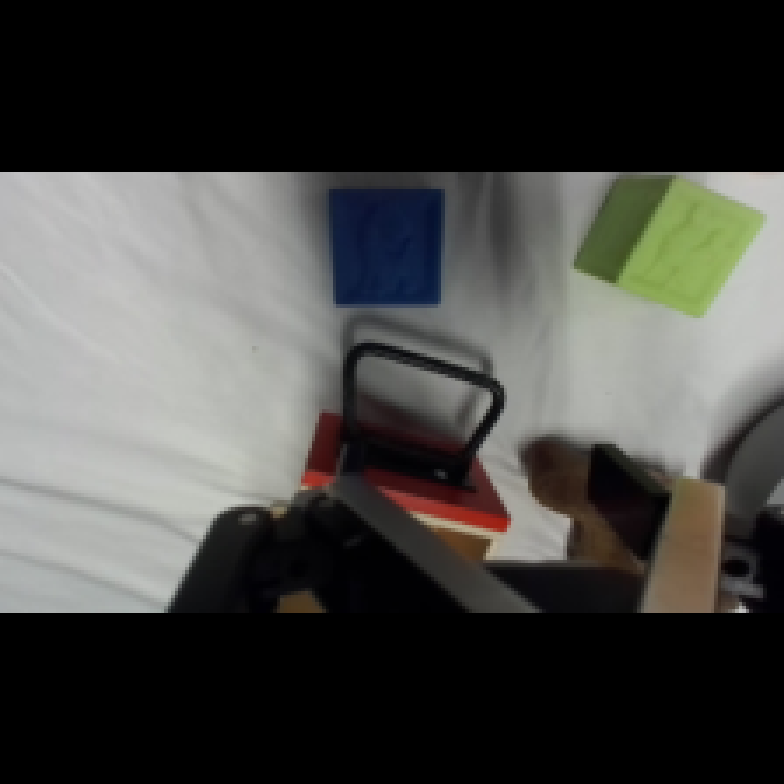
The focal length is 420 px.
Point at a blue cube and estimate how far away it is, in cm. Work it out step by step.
Location: (386, 243)
Opposite edges: (334, 248), (439, 248)
Size in the image = 439 - 334 = 105 px
Actual size: about 5.1 cm
Depth = focal length * actual size / size in the image = 420 * 5.1 / 105 = 20.4 cm
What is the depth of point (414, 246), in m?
0.208
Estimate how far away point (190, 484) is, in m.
0.319
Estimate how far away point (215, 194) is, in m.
0.243
